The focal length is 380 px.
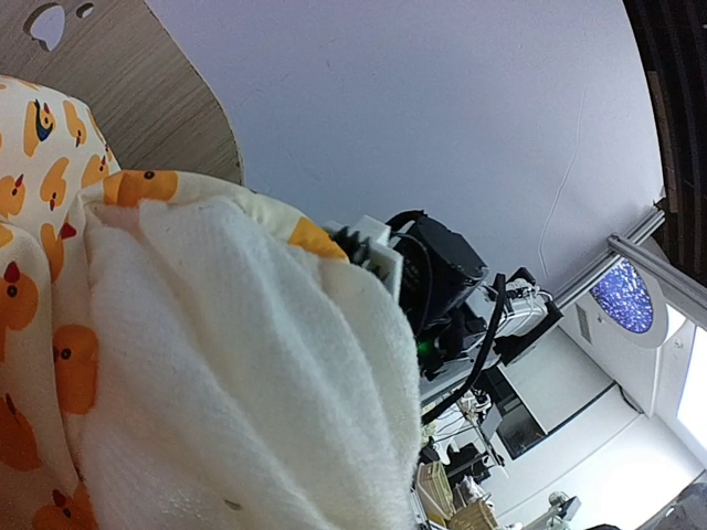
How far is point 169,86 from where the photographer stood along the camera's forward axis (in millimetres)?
248

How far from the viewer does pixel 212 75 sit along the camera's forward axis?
17.48 inches

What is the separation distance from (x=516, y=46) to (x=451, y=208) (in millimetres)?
290

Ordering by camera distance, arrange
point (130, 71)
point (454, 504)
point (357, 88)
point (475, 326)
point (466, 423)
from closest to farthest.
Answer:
point (130, 71)
point (475, 326)
point (357, 88)
point (454, 504)
point (466, 423)

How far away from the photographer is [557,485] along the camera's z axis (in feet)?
10.865

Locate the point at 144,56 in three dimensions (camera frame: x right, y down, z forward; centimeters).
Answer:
(-15.6, -15.7, 23.6)

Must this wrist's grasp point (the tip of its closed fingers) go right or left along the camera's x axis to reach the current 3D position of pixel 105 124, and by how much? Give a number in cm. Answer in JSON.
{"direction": "left", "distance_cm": 19.2}

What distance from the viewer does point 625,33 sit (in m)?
0.494

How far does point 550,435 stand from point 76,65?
199.36 inches

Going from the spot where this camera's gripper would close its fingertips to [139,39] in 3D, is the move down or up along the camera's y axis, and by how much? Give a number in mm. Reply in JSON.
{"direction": "up", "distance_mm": 224}

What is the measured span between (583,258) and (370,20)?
635 mm

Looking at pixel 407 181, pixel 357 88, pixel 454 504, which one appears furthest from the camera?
pixel 454 504

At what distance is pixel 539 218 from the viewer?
634 millimetres

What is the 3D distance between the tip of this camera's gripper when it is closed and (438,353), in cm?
21.0

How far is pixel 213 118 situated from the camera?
263mm

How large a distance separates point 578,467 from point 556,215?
4334 mm

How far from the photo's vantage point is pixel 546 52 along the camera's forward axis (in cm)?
49.7

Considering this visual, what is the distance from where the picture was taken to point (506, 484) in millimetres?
3619

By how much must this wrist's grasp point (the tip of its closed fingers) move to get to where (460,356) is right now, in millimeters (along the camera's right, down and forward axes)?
(95, 27, 200)

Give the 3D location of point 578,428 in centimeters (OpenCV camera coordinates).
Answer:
(283.2, 206.2, 365.3)

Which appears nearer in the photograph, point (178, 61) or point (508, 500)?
point (178, 61)

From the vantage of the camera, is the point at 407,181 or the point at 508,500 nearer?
the point at 407,181

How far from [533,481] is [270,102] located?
15.462 ft

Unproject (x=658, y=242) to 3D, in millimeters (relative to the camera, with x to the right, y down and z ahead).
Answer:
(2407, -126, 2194)

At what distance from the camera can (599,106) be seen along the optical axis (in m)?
0.554

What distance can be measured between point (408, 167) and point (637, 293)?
292.9 cm

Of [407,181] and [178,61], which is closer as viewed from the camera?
[178,61]
